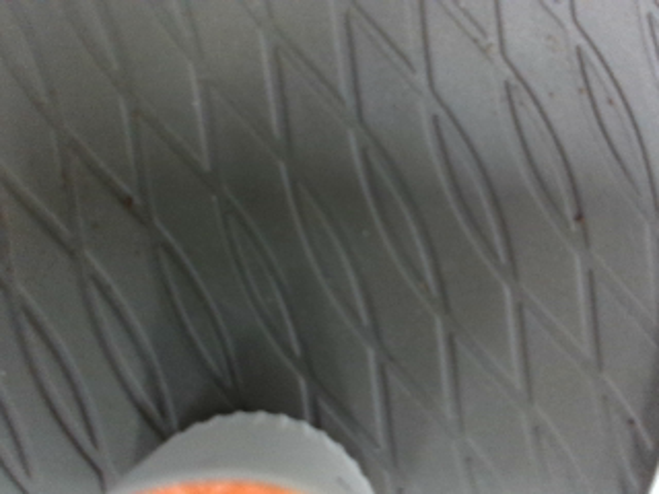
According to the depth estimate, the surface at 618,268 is 0.084 metres from the camera.
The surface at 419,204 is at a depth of 0.083 metres.
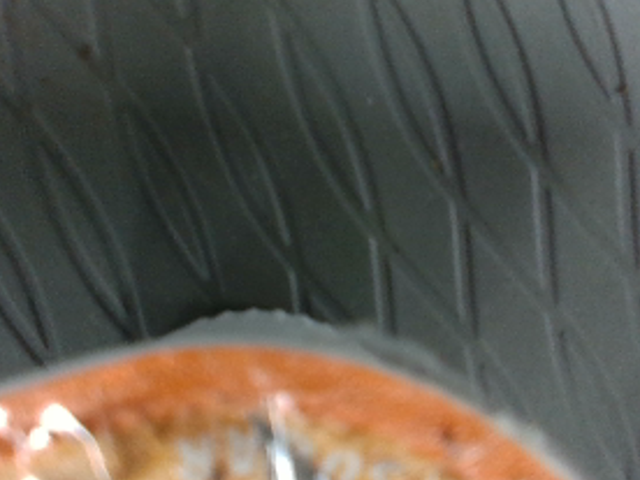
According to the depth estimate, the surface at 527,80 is 0.080 metres from the camera.
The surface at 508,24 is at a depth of 0.079 metres.
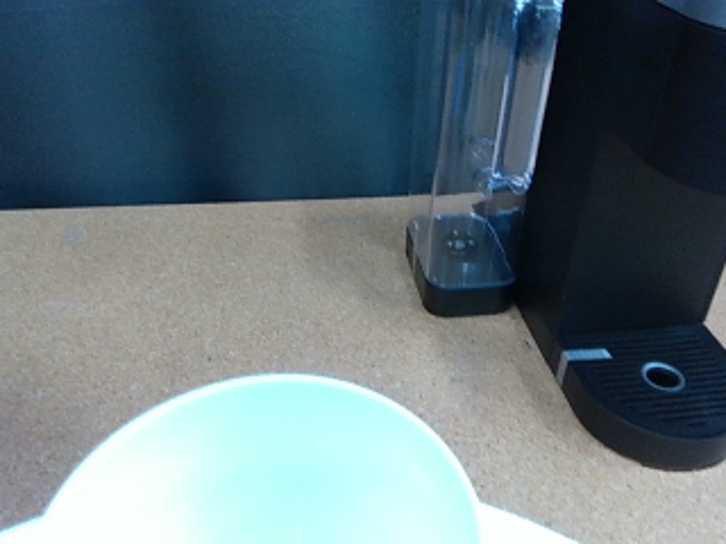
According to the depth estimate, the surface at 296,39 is 0.649 metres from the camera.
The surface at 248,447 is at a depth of 0.149 metres.
